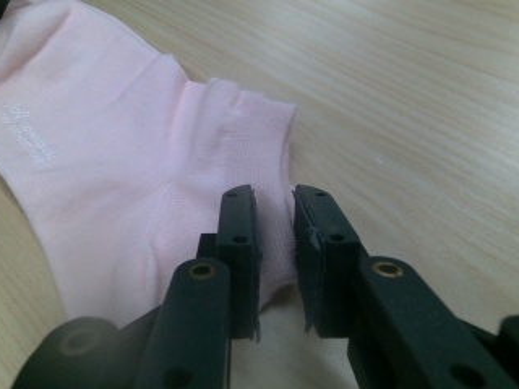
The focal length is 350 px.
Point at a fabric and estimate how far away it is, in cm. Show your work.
Position in the image: (120, 143)
Opposite edges: (27, 212), (247, 91)
Span in the image = sqrt((247 - 27)^2 + (212 - 91)^2) = 251 px
Actual span: about 8.9 cm
Distance = focal length * actual span / span in the image = 350 * 8.9 / 251 = 12.4 cm
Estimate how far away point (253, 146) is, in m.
0.12
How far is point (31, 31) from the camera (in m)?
0.16
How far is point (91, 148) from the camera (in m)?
0.13
